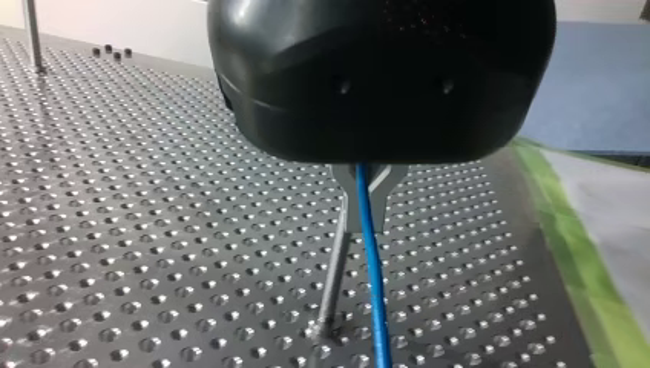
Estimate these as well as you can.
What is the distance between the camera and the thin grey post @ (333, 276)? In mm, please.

235 millimetres

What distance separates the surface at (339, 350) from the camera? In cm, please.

24.0 centimetres

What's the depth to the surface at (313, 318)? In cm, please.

25.8 centimetres

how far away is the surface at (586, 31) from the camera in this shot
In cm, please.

89.2 centimetres

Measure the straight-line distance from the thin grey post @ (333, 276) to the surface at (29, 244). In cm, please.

17.9 centimetres

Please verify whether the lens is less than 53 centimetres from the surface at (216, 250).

yes

